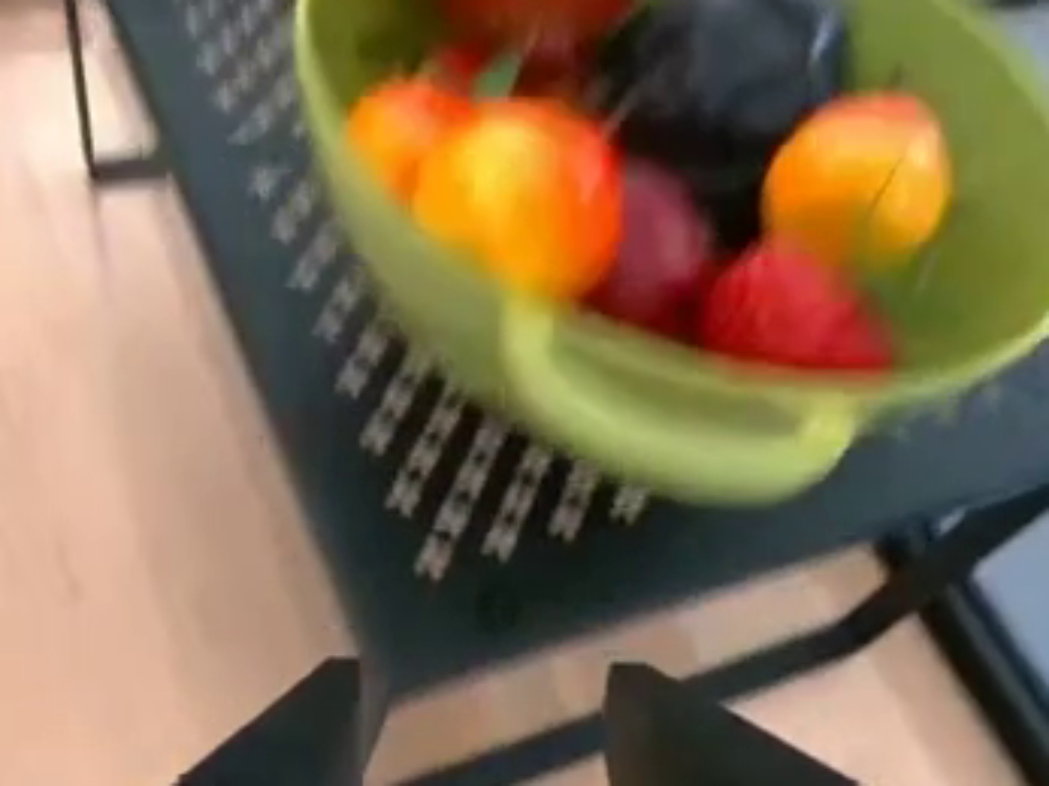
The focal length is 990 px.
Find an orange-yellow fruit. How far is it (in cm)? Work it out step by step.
Pixel: (863, 167)
Opposite edges: (766, 181), (950, 181)
Size in the image = 950 − 766 = 184 px
True size ≈ 3.1 cm
Depth = focal length × true size ÷ size in the image = 990 × 3.1 ÷ 184 = 16.7 cm
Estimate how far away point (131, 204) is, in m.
0.441
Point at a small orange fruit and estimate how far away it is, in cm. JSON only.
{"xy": [412, 110], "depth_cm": 16.6}
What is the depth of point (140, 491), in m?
0.373
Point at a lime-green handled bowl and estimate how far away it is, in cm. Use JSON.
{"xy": [705, 427], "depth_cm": 13.7}
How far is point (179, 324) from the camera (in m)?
0.413
